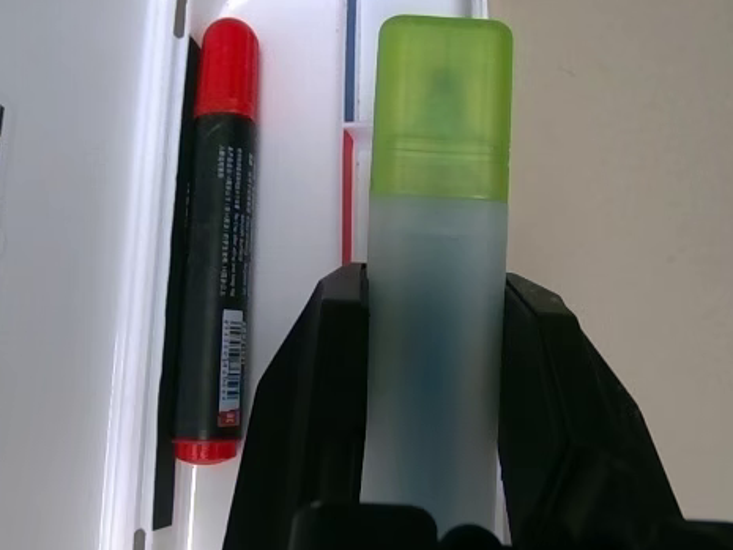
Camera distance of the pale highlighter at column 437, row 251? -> 10.9 cm.
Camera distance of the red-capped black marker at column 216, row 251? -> 16.5 cm.
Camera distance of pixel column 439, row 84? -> 10.9 cm.
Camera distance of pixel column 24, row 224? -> 13.9 cm.
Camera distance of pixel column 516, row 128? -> 17.1 cm.
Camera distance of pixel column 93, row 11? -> 16.0 cm.
